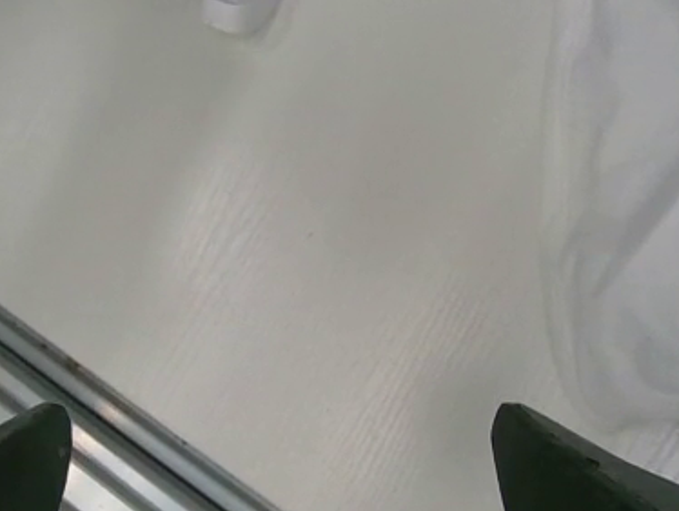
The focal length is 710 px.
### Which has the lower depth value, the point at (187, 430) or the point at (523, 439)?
the point at (523, 439)

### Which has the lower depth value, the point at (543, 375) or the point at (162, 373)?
the point at (543, 375)

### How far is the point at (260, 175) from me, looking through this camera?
0.373 metres from the camera.

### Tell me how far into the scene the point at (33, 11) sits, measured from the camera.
The camera is 0.426 metres from the point at (33, 11).

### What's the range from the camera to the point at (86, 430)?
Its depth is about 0.382 metres.

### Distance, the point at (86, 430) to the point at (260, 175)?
Around 0.171 metres, point to point.

